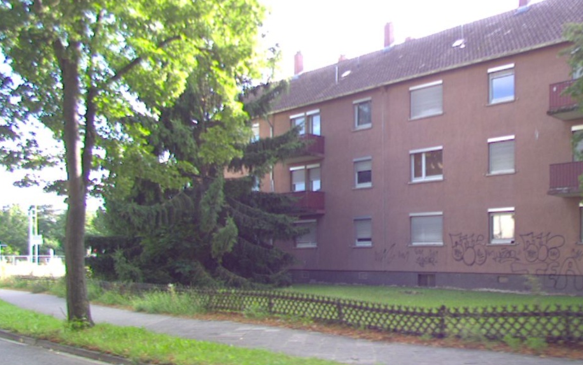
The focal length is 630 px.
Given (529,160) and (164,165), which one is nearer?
(164,165)

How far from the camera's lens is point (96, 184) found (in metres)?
15.3

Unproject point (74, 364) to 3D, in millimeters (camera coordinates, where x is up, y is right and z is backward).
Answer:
(-2908, -3522, -10845)

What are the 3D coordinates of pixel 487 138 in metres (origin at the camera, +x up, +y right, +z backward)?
(1.78, 7.87, -25.05)

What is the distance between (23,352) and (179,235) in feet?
45.0

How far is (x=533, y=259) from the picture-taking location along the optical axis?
900 inches

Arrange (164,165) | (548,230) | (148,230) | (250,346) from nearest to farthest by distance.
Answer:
(250,346) → (164,165) → (548,230) → (148,230)

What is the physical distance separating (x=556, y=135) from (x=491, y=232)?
4480mm

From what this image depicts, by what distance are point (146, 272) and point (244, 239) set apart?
4119 mm

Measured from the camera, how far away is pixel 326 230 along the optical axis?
3201 centimetres

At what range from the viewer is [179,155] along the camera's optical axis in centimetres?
2676

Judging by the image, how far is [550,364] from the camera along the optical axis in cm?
822

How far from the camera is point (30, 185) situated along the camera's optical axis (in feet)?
48.5

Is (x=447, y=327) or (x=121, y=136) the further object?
(x=121, y=136)

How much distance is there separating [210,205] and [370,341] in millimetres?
14546

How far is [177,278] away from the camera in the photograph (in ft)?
83.9

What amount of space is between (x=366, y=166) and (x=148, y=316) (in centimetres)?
1547

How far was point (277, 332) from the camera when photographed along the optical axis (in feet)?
43.7

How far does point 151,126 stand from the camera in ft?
82.9

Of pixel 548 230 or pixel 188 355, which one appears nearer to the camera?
pixel 188 355

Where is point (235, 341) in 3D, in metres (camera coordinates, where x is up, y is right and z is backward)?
(-2.93, -1.05, -12.11)

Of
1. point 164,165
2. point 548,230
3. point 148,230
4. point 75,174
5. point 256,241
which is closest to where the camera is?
point 75,174

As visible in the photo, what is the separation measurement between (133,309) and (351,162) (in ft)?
50.3
